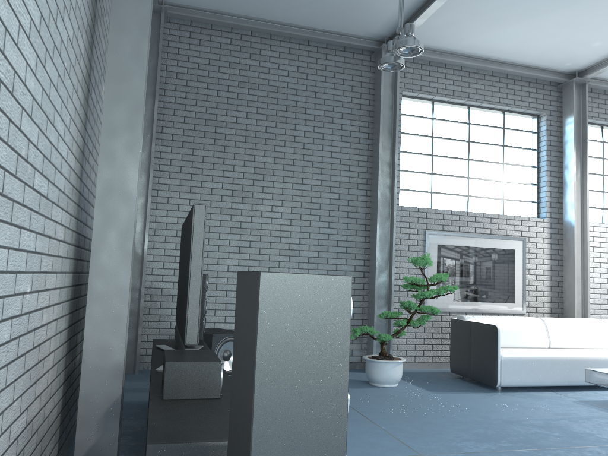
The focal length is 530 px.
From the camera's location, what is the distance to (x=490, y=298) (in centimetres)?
683

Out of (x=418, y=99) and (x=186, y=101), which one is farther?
(x=418, y=99)

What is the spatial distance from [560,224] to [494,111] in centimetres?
180

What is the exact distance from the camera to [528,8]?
18.3ft

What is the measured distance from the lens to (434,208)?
6.95m

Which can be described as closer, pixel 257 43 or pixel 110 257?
pixel 110 257

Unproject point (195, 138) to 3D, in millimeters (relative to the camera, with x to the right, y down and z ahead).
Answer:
(-1232, -1023, 5989)

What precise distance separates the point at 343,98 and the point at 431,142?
1.39 meters

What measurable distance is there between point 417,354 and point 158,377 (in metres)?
4.43

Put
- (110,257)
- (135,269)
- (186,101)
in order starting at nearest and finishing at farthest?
(110,257) → (135,269) → (186,101)

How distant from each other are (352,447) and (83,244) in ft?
6.75

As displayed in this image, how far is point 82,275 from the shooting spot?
316 cm

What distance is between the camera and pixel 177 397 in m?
2.26

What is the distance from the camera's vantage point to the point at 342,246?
20.8 ft

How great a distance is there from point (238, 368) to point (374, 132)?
18.1ft

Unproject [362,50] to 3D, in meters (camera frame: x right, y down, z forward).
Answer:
(0.74, -2.24, 6.65)

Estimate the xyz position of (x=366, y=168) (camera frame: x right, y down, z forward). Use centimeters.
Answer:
(78, -74, 653)

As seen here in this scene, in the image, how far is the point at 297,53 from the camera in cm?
641

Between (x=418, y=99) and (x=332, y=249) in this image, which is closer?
(x=332, y=249)

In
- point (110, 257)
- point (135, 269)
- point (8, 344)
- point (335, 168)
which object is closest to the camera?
point (8, 344)

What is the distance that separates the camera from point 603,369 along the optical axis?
503 cm

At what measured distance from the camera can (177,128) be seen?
594 cm

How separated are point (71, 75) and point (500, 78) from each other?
6.21 meters
